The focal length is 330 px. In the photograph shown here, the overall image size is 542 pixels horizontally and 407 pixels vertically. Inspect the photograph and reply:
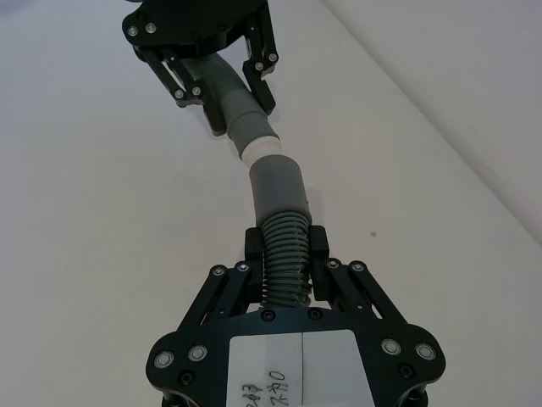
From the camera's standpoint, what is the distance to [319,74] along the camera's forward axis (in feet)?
1.395

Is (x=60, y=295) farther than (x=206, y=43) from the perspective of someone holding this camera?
Yes

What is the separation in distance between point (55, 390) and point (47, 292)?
75 millimetres

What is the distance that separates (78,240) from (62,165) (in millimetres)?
84

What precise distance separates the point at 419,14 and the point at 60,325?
489 mm

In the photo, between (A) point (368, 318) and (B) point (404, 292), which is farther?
(B) point (404, 292)

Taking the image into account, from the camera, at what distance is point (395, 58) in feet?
1.418

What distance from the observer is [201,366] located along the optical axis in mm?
105

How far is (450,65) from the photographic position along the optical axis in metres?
0.388

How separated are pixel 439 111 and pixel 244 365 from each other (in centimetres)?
40.9

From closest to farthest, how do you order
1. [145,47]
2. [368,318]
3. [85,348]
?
1. [368,318]
2. [145,47]
3. [85,348]

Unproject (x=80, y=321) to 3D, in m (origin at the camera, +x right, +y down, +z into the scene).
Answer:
(-0.154, 0.094, 0.263)

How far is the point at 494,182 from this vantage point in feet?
1.266

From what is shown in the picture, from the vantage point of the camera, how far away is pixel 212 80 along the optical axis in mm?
201

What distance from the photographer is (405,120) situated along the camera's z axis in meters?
0.413

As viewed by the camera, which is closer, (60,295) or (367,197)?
(60,295)

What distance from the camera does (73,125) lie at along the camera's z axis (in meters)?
0.345

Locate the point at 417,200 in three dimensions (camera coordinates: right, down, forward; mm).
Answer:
(160, -3, 368)

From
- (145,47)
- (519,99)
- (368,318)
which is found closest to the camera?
(368,318)

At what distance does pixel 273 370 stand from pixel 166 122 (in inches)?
12.32

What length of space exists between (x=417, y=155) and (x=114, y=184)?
33.5cm

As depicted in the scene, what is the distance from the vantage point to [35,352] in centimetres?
25.0

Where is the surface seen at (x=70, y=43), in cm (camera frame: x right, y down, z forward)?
(-24.2, -19.2, 39.5)
